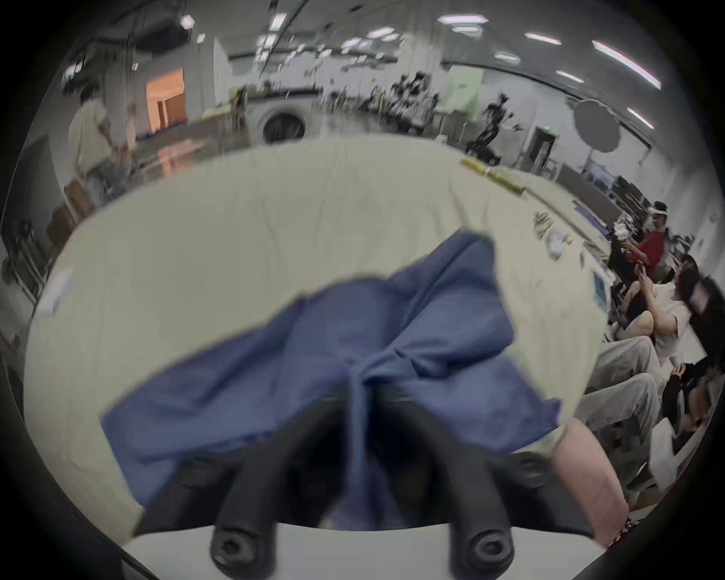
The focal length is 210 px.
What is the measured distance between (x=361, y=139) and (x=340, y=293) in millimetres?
852

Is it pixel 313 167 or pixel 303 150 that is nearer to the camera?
pixel 313 167

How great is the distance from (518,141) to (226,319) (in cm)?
516.8

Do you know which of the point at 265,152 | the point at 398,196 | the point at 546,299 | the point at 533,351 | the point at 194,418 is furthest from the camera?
the point at 265,152

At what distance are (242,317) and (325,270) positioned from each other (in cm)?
12.1

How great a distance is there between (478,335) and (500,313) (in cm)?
4.6

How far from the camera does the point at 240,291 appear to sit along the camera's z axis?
23.9 centimetres

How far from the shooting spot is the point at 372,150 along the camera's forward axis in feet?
2.14

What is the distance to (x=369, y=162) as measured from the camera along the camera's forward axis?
55.7cm

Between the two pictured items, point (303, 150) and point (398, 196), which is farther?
point (303, 150)

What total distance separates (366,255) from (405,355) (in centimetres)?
17.9

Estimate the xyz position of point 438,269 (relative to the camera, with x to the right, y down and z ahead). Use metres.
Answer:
(0.077, -0.022, 0.211)

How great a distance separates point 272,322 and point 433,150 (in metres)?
0.99

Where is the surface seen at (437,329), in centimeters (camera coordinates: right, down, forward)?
(6.3, 3.4, 17.3)

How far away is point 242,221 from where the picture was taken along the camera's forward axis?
1.078 feet

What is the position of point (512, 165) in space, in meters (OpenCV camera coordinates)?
(3.112, -2.603, 3.226)

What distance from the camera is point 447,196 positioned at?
472 millimetres

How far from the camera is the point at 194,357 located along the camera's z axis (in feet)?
0.57

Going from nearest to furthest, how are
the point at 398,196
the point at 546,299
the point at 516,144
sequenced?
the point at 546,299, the point at 398,196, the point at 516,144

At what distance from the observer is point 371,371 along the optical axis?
138 millimetres

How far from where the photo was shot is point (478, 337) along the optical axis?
17.3 centimetres

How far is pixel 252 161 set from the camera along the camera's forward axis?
544 mm

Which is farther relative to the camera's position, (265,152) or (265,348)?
(265,152)
